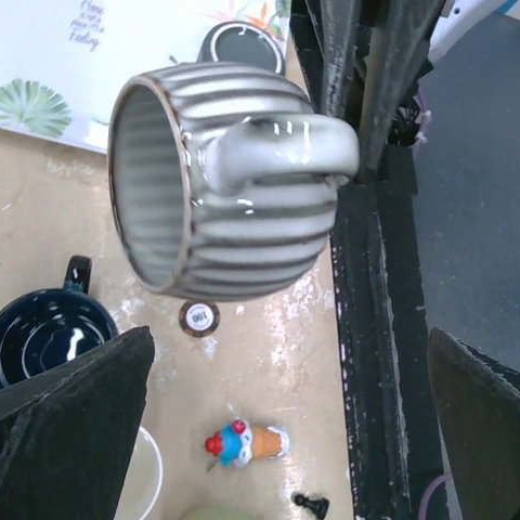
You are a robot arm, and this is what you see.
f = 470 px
| gripper tip distance to the ice-cream toy (cm) | 30.1 |
| the dark blue mug sideways distance from gripper (cm; count right as positive) | -21.7 |
| the poker chip at (200, 319) L-R distance from jaws (cm; positive means right) | -10.4 |
| the poker chip at (200, 319) depth along approach from the gripper tips (cm) | 18.5 |
